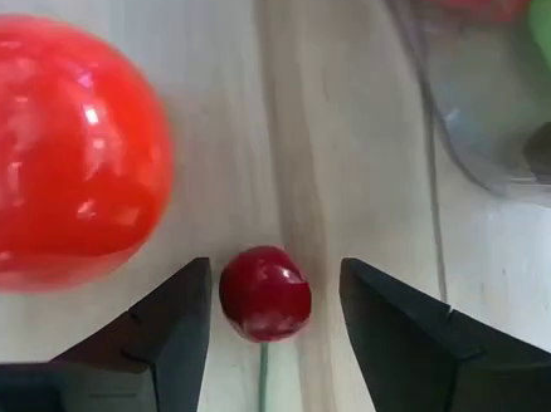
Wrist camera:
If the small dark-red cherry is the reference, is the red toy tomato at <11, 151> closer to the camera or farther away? closer
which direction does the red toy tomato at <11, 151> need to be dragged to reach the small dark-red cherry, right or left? right
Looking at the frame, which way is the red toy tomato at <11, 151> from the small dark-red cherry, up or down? up
